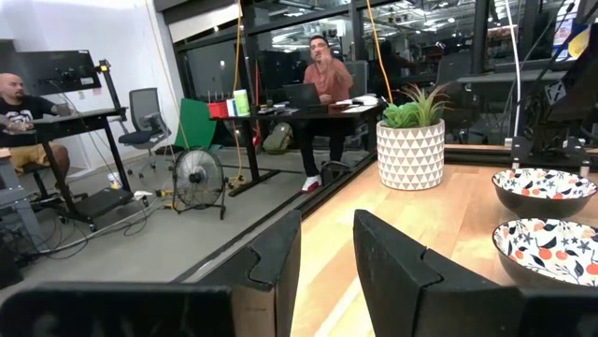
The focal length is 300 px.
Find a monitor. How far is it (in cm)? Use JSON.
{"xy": [59, 71], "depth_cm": 259.7}
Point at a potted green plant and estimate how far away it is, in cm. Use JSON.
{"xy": [409, 131], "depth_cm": 56.6}
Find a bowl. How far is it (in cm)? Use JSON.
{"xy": [521, 183], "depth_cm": 48.9}
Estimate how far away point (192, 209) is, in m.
2.719
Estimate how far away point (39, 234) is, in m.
2.312
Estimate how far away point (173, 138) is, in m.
3.822
